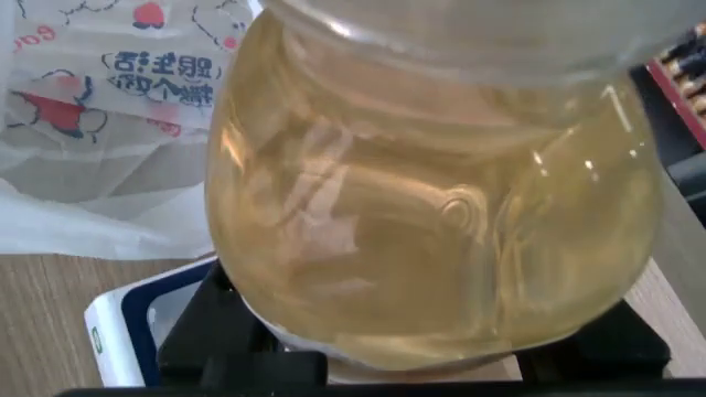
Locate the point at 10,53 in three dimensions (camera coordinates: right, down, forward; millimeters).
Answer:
(-255, -108, 265)

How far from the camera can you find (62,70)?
296 mm

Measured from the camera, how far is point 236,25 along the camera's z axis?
34.3 centimetres

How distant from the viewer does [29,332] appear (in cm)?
23.5

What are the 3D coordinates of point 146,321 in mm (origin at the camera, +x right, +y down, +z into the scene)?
(-138, 83, 238)

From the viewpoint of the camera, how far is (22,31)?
26.2cm

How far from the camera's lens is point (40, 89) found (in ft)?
0.95

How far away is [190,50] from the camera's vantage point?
0.34 meters

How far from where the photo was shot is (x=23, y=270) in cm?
24.6

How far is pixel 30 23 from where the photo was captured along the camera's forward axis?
0.860ft

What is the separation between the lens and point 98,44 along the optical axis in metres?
0.30
